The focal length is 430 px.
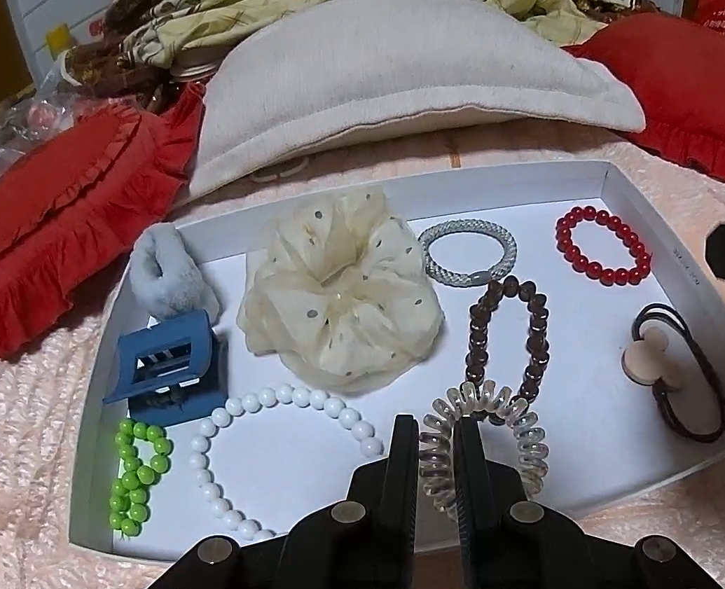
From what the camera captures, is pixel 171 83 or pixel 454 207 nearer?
pixel 454 207

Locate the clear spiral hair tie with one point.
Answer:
(511, 418)

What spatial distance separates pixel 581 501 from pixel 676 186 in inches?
10.03

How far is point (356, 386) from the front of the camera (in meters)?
0.197

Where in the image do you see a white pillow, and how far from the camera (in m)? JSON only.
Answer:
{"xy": [396, 74], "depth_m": 0.296}

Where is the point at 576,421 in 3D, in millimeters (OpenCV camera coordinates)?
(96, 57, 172)

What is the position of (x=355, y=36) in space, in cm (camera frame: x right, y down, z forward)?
(-1.4, -21.2, 31.1)

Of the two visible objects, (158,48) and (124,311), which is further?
(158,48)

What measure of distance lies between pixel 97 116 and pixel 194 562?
449mm

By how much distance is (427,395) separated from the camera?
0.197 meters

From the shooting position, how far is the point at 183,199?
0.324 meters

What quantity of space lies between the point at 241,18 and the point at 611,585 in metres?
0.810

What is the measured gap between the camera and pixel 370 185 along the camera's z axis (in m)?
0.267

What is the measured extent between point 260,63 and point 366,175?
0.463 feet

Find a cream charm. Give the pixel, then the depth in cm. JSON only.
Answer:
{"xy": [644, 362], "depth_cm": 18.2}

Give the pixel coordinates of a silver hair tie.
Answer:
(470,253)

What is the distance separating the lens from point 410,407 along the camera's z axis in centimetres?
19.4

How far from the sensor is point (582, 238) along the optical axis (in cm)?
24.9

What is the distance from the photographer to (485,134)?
1.158 ft

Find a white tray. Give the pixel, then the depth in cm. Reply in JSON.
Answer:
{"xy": [602, 384], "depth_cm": 18.2}

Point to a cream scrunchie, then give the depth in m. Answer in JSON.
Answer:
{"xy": [340, 298], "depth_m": 0.203}

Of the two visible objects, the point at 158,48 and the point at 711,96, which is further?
the point at 158,48

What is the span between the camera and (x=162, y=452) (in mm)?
196
